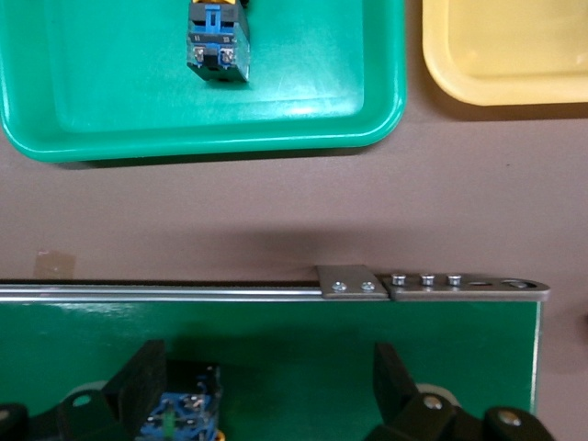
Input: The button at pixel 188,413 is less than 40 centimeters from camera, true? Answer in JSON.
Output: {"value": true}
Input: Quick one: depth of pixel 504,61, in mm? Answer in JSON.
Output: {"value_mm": 226}
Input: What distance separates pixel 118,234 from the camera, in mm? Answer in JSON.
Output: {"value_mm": 251}
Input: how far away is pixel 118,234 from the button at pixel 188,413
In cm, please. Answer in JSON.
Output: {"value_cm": 14.0}
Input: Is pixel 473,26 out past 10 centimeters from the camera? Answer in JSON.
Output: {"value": true}
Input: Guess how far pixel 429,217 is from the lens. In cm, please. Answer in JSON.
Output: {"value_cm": 23.9}
